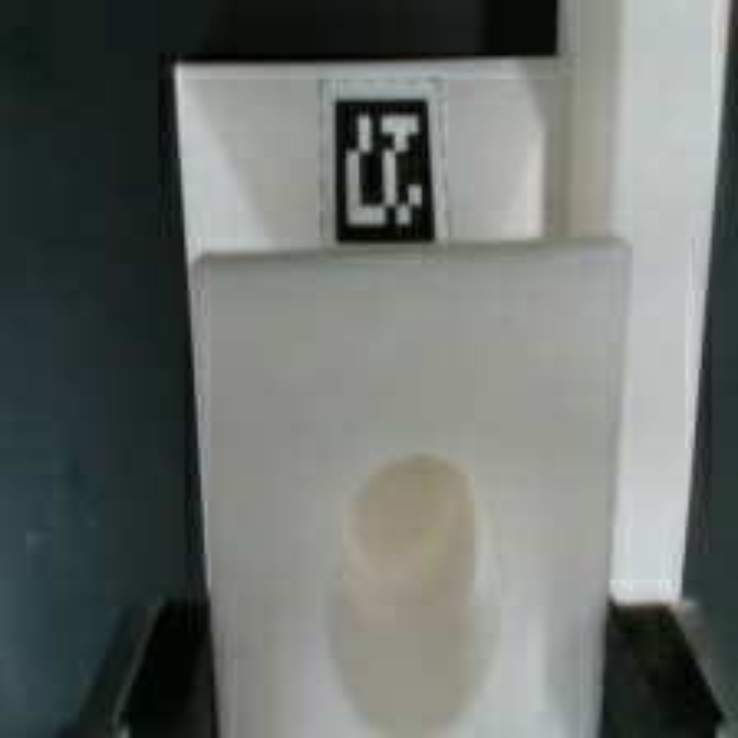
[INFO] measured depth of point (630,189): 9.8 cm
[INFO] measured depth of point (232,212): 10.1 cm
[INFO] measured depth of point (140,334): 12.7 cm
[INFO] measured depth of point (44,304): 12.4 cm
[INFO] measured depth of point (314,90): 9.7 cm
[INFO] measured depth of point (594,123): 10.4 cm
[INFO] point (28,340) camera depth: 12.5 cm
